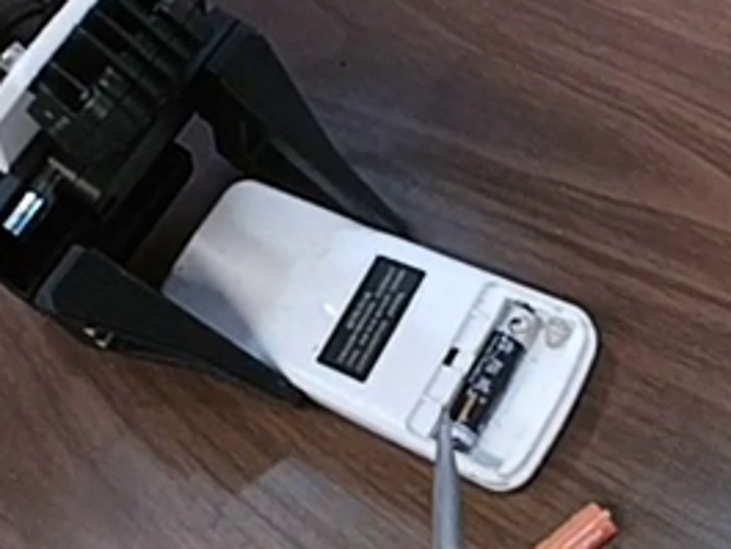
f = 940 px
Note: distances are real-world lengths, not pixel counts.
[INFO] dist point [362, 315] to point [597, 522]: 8.8 cm
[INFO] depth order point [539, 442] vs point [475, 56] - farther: point [475, 56]
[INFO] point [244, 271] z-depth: 28.5 cm
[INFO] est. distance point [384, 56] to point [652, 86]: 10.0 cm
